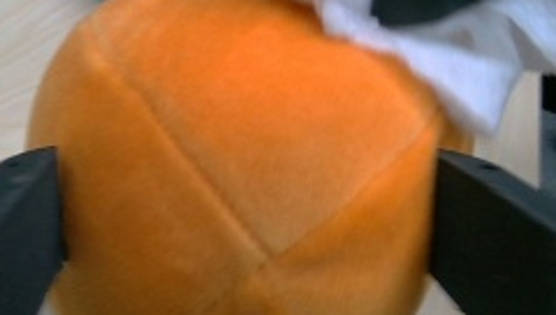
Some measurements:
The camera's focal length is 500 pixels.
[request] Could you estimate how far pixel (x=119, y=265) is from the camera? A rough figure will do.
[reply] about 8cm
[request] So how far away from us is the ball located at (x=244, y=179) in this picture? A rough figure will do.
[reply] about 8cm
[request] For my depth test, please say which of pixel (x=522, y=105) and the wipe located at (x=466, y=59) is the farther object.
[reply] pixel (x=522, y=105)
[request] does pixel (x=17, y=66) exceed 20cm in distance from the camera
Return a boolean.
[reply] true
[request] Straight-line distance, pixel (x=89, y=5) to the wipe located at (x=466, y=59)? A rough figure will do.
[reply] about 27cm
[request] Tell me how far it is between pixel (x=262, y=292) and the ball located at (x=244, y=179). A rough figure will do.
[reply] about 2cm
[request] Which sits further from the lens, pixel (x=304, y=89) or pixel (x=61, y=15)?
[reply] pixel (x=61, y=15)
